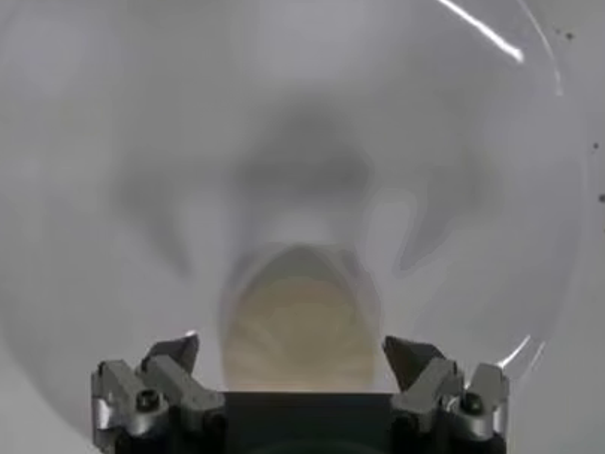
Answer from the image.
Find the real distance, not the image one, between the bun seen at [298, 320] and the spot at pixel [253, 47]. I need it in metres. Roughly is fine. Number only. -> 0.15
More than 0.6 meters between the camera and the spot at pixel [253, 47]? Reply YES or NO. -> NO
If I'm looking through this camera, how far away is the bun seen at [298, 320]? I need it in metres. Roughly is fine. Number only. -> 0.27
